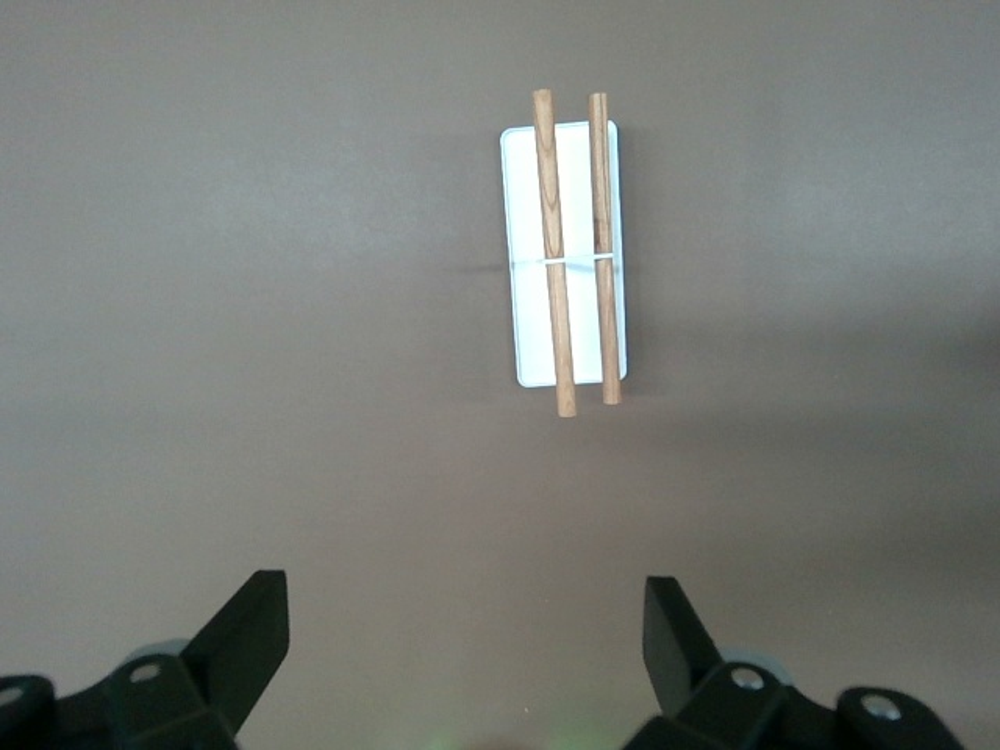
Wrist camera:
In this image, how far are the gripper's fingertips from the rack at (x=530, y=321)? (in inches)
16.7
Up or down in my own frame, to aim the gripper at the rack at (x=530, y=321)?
up
